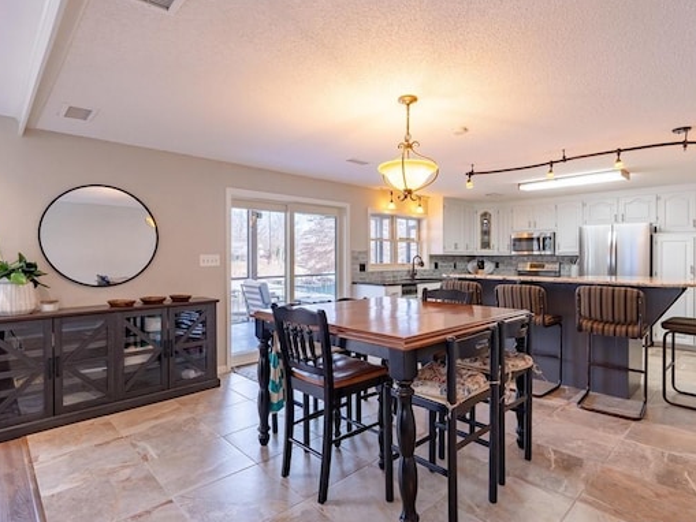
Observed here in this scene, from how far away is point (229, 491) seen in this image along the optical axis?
7.07 feet

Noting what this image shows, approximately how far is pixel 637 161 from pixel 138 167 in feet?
16.2

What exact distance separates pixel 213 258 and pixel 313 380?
2.49 metres

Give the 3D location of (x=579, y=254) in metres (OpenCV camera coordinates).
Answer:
(3.53, -0.09, 6.06)

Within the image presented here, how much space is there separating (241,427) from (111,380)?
1.15 metres

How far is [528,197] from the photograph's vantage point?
656cm

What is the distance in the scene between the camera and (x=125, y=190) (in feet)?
12.0

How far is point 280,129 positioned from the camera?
3.14m

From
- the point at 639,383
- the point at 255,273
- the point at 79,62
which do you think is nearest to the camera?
the point at 79,62

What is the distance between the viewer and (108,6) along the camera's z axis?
5.36 ft

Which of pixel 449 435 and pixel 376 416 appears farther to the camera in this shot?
pixel 376 416

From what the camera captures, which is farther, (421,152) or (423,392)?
(421,152)

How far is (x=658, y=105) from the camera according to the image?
101 inches

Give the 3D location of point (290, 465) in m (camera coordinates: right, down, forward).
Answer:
(-0.33, 1.19, 2.37)

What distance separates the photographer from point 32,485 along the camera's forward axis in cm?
225

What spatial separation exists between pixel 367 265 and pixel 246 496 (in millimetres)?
3906

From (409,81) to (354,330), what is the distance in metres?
1.42

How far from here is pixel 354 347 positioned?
2031 mm

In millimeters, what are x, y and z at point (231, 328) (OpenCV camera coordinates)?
(-1264, 738, 4432)

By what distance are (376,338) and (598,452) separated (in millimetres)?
1760

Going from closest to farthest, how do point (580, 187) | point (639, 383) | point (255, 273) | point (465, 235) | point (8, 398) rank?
point (8, 398) < point (639, 383) < point (255, 273) < point (580, 187) < point (465, 235)

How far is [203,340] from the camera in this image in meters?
3.74
